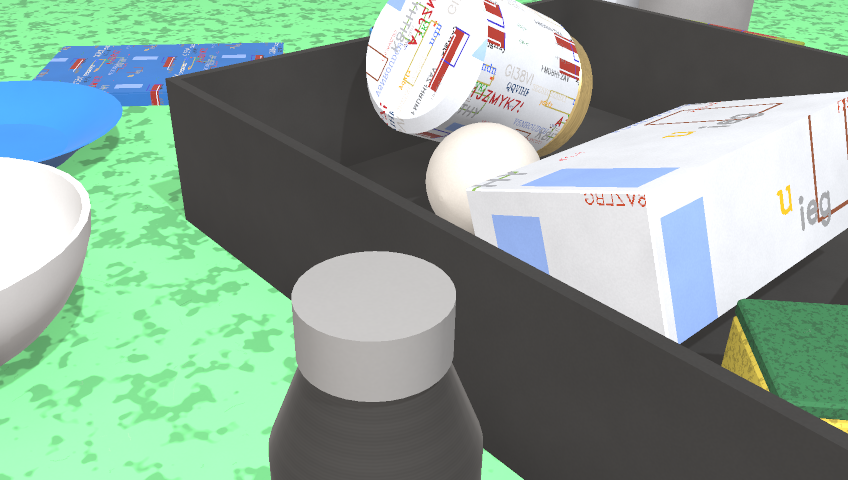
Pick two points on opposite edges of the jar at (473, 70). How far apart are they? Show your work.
True size ≈ 12.2 cm
Opposite edges: (367, 55), (591, 87)
Size in pixels = sqrt((591 - 367)^2 + (87 - 55)^2) = 226 px
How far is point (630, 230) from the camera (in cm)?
26.5
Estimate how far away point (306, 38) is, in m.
0.715
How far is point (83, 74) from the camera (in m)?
0.585
